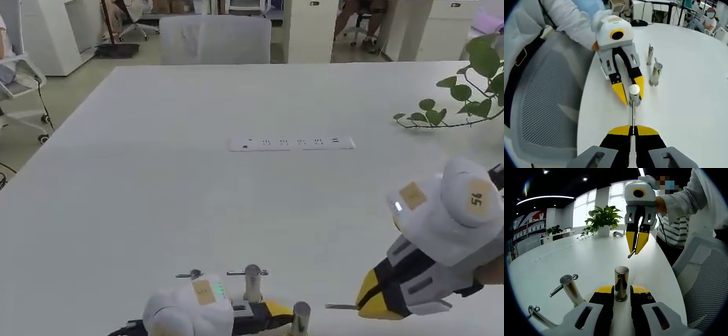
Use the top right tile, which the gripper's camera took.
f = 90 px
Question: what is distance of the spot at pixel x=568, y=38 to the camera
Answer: About 25.7 cm.

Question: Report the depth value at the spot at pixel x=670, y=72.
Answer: About 23.4 cm.

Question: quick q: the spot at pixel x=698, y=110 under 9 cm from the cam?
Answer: Nope.

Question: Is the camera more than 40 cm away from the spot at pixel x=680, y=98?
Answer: Nope.

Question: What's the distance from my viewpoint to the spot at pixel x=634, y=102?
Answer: About 16.7 cm.

